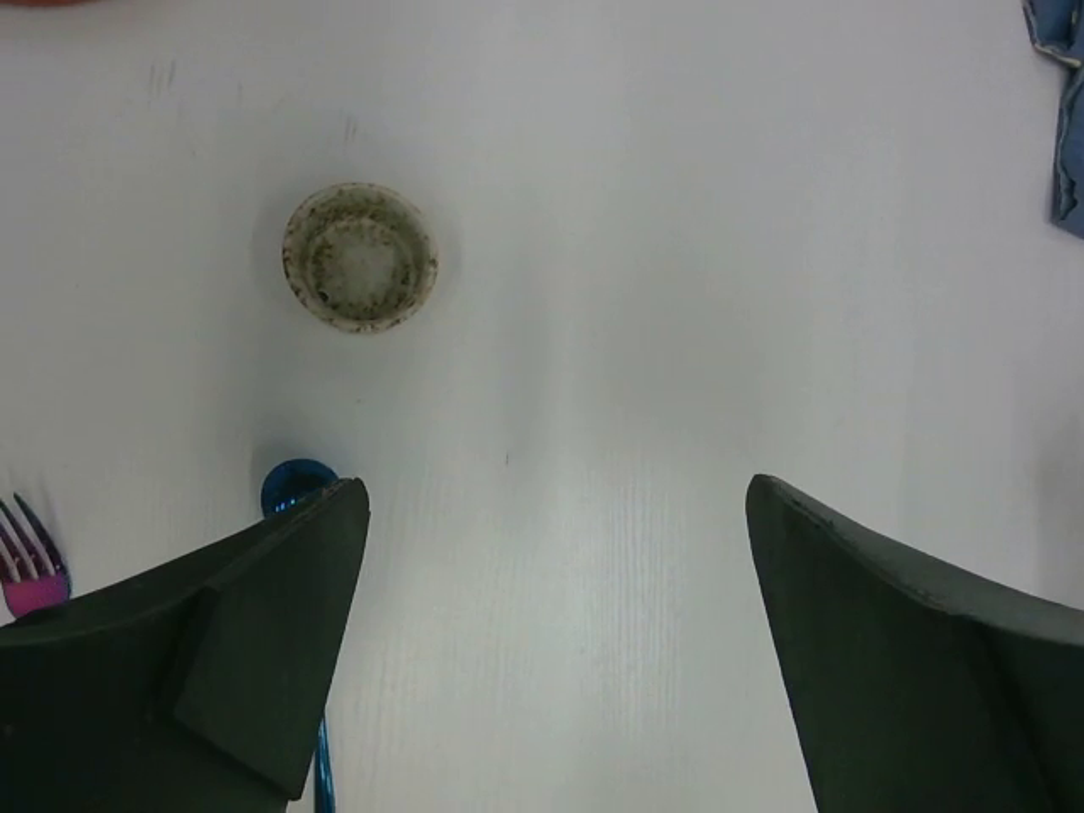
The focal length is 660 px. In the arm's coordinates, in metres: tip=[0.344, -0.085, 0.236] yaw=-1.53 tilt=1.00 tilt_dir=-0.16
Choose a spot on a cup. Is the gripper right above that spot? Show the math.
Cup: pixel (359, 258)
Going straight down, the gripper lands at: (441, 480)
Offset right in the image ≈ -0.046 m
Offset up in the image ≈ 0.117 m
Image right, in the arm's axes = (cos(yaw), sin(yaw)) = (cos(-1.53), sin(-1.53)) = (0.041, -0.999)
Image up, in the arm's axes = (-sin(yaw), cos(yaw)) = (0.999, 0.041)
Move = offset right · image right + offset up · image up = -0.046 · (0.041, -0.999) + 0.117 · (0.999, 0.041) = (0.115, 0.051) m
Target = tip + move = (0.344, -0.085) + (0.115, 0.051) = (0.459, -0.034) m
Distance to move = √(0.115² + 0.051²) = 0.126 m
Lined up (within 0.02 m)? 0.126 ≥ 0.02, so no
